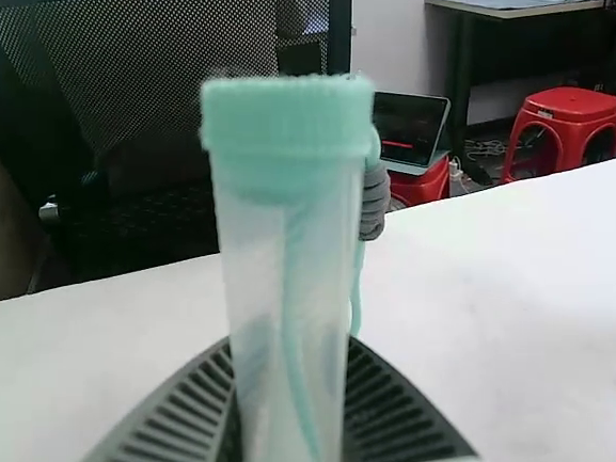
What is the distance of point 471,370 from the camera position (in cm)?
29.6

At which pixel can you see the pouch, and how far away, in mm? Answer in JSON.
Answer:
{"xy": [285, 255], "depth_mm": 109}

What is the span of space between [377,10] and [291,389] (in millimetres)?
2194

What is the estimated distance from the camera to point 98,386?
0.297 m

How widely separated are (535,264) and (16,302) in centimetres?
40.3

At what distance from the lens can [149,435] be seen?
0.360ft

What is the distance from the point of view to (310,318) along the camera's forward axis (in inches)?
4.55

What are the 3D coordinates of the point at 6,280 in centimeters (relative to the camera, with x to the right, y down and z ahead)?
(-67.7, 11.0, 108.4)

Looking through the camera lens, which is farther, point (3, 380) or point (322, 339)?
point (3, 380)

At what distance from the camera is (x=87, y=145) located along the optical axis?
0.659 metres

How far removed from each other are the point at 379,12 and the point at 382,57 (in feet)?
0.604

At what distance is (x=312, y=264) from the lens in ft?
0.363

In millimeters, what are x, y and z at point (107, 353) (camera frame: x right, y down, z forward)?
(-133, 81, 319)

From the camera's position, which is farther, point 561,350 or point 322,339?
point 561,350

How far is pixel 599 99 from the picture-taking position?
166.0 cm

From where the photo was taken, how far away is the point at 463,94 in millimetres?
2022

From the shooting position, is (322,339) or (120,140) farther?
(120,140)
